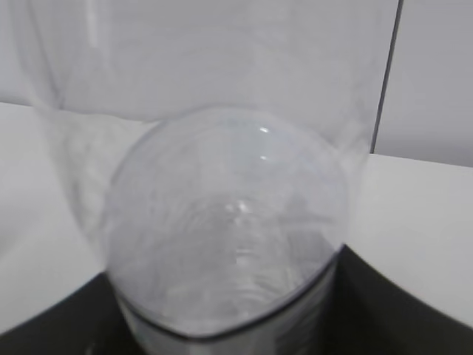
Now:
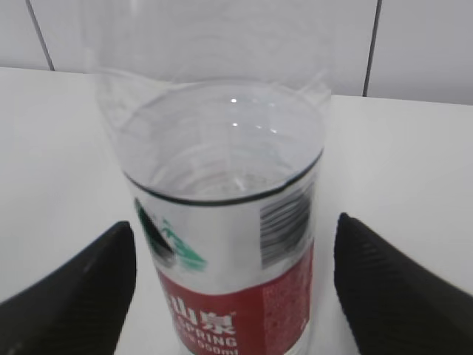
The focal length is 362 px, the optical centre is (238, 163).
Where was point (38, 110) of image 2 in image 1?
[36, 157]
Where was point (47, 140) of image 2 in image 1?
[43, 195]
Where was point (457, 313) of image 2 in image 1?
on the gripper
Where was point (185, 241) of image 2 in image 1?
out of view
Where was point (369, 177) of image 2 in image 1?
[377, 255]
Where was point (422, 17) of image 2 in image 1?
[432, 80]
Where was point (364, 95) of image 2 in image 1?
[371, 151]
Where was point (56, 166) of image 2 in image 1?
[51, 227]
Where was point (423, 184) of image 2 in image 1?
[435, 268]
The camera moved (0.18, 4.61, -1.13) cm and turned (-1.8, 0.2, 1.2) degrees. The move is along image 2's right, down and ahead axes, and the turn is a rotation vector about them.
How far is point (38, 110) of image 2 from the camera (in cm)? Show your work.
In image 1: (36, 157)
Lens distortion: small
Corrected for the turn = (36, 157) rotated by (1.8, -0.2, -1.2) degrees = (34, 150)
Parallax in y = 150 - 110 = 40 px
Pixels from centre = 150 - 163 = -13 px
Depth = (focal length * move down - pixels from centre * move ahead) / parallax = (362 * 4.61 - (-13) * (-1.13)) / 40 = (1668.82 - 14.69) / 40 = 1654.13 / 40 = 41.4 cm
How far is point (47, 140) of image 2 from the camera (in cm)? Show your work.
In image 1: (43, 195)
Lens distortion: small
Corrected for the turn = (43, 195) rotated by (1.8, -0.2, -1.2) degrees = (42, 188)
Parallax in y = 188 - 140 = 48 px
Pixels from centre = 188 - 163 = 25 px
Depth = (focal length * move down - pixels from centre * move ahead) / parallax = (362 * 4.61 - 25 * (-1.13)) / 48 = (1668.82 - (-28.25)) / 48 = 1697.07 / 48 = 35.4 cm
